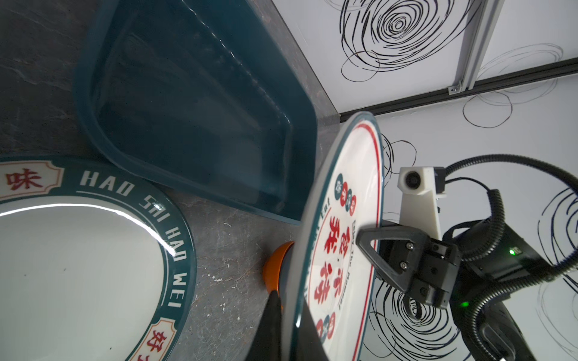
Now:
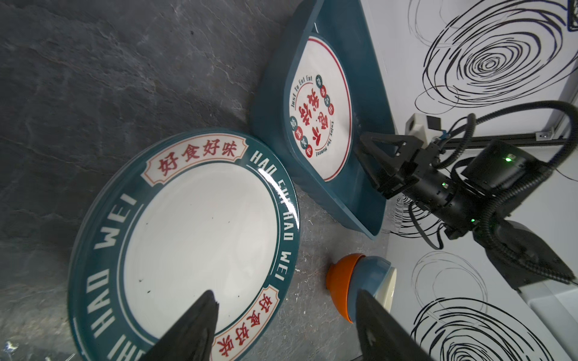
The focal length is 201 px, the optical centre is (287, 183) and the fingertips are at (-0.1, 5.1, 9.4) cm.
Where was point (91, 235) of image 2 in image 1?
out of view
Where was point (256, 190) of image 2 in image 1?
[109, 216]
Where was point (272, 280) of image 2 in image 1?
[165, 311]
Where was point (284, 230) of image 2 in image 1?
[171, 251]
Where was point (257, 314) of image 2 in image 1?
[144, 358]
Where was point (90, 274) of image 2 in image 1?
out of view
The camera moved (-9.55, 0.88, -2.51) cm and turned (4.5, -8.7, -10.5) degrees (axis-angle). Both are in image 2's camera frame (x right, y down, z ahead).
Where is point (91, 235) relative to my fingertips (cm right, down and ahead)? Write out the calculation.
Same point in image 1: out of view, so can't triangulate
Depth by eye ≈ 10.9 cm
Right of the camera ≈ -10.6 cm
Down from the camera ≈ 2.6 cm
From the fingertips = (right, down, depth) − fingertips = (-10.6, 2.6, 10.9) − (-0.1, 5.1, 9.4) = (-10.5, -2.5, 1.5) cm
Between the fingers? no
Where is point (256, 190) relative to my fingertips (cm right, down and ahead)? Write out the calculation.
Same point in image 1: (109, 216)
Lens distortion: small
With the camera's turn undone = (109, 216) rotated by (-4.5, 8.7, 10.5) degrees = (152, 201)
Parallax in x = 152 − 256 = -104 px
Pixels from centre = 152 − 287 = -135 px
Depth = (focal length × move right − pixels from centre × move ahead) / parallax = (201 × (-9.55) − (-135) × (-2.51)) / (-104) = (-1919.55 − 338.85) / (-104) = -2258.4 / (-104) = 21.7 cm
Right of the camera ≈ -3.2 cm
Down from the camera ≈ 0.7 cm
From the fingertips = (right, down, depth) − fingertips = (-3.2, 0.7, 21.7) − (-0.1, 5.1, 9.4) = (-3.1, -4.4, 12.3) cm
Between the fingers? no
